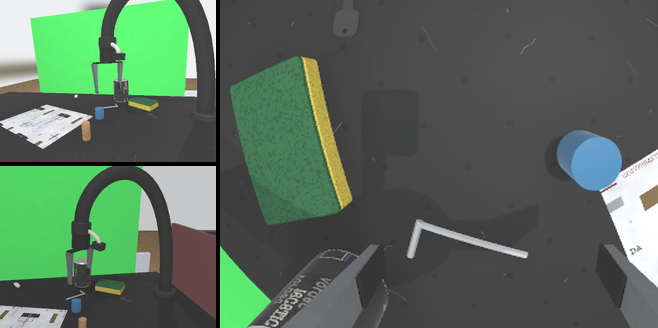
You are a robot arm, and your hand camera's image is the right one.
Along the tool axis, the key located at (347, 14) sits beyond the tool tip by 7.6 centimetres.
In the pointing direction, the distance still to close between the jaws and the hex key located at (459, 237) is 7.8 centimetres.
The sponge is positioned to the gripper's left.
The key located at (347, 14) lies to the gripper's left.
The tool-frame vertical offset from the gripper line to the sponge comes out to 4.7 centimetres up.
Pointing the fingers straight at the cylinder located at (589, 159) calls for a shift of 5.7 centimetres right and 3.9 centimetres up.
